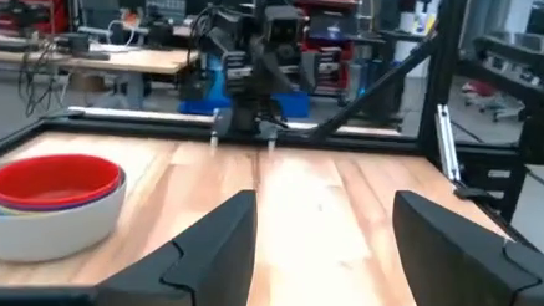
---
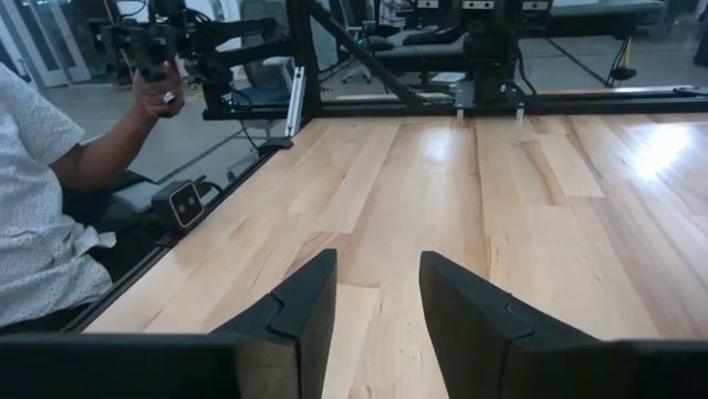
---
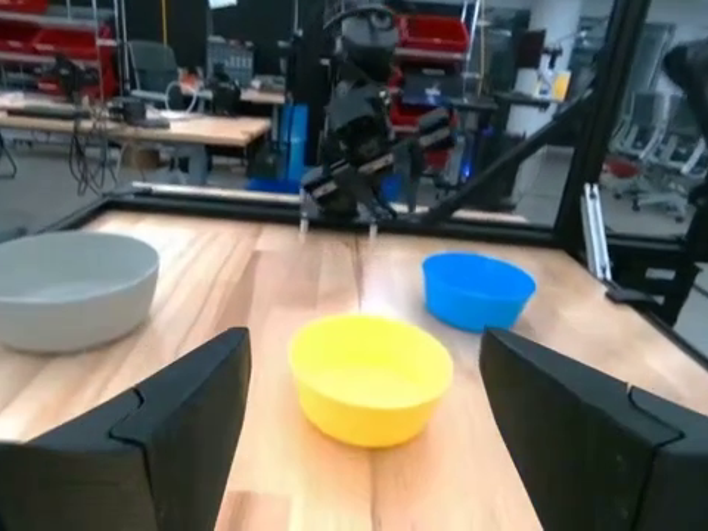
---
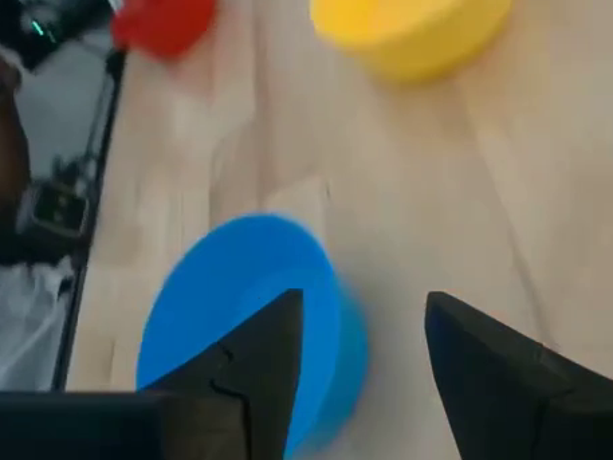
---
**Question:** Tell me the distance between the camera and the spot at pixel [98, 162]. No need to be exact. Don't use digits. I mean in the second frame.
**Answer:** Fifty-six centimetres.

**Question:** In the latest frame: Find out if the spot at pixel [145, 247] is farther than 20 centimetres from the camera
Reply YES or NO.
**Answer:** YES.

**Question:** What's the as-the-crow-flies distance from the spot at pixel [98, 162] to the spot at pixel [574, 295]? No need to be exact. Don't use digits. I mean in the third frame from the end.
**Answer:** Sixty-five centimetres.

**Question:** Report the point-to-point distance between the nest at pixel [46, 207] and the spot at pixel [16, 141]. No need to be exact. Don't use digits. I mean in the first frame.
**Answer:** Thirty-nine centimetres.

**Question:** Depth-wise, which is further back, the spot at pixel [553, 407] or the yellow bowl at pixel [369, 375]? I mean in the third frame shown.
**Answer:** The yellow bowl at pixel [369, 375].

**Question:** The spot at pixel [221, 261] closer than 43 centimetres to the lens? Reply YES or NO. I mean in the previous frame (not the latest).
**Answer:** NO.

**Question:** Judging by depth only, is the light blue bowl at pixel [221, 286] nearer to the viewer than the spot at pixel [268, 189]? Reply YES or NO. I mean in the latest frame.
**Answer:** YES.

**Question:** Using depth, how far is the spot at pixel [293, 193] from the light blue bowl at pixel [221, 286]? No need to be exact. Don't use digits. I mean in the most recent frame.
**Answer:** Seven centimetres.

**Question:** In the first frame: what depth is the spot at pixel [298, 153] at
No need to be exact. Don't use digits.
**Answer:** Seventy-seven centimetres.

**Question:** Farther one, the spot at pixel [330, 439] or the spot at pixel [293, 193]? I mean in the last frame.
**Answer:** The spot at pixel [293, 193].

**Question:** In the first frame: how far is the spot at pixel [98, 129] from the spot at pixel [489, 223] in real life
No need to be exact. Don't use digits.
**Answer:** Seventy centimetres.

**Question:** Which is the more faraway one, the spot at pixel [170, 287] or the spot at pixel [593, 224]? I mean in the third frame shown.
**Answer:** The spot at pixel [593, 224].

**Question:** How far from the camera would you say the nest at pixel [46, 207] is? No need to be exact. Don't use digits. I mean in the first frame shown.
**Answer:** Thirty-nine centimetres.

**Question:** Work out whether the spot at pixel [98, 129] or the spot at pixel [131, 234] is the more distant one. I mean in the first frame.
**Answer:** The spot at pixel [98, 129].

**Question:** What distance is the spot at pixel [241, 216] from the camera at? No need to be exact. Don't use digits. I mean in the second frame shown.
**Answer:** Forty-five centimetres.

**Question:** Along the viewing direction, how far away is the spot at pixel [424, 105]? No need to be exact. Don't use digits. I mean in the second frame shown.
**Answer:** Seventy-two centimetres.

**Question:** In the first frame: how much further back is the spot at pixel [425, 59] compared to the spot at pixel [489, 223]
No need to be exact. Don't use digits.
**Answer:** Nineteen centimetres.

